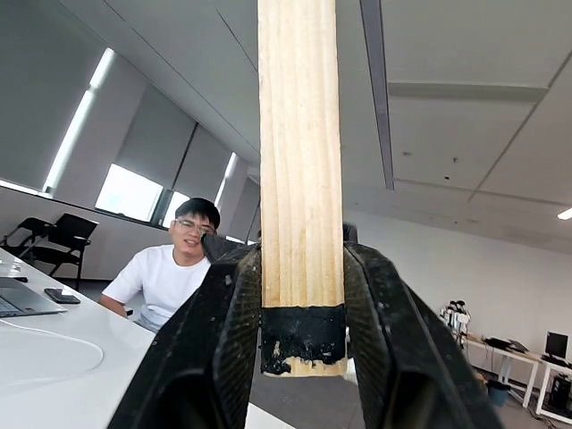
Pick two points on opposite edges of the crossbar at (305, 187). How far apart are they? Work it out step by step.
Actual size ~ 2.7 cm
Edge pixels: (261, 188), (340, 187)
Apparent size = sqrt((340 - 261)**2 + (188 - 187)**2) = 79 px
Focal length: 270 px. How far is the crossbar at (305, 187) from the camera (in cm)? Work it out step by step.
Depth = focal length * actual size / apparent size = 270 * 2.7 / 79 = 9.2 cm
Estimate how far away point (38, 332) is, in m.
0.678
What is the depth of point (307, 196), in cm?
9.3
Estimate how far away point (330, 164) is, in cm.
9.3
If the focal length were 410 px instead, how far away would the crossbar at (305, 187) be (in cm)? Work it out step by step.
Depth = focal length * actual size / apparent size = 410 * 2.7 / 79 = 14.0 cm
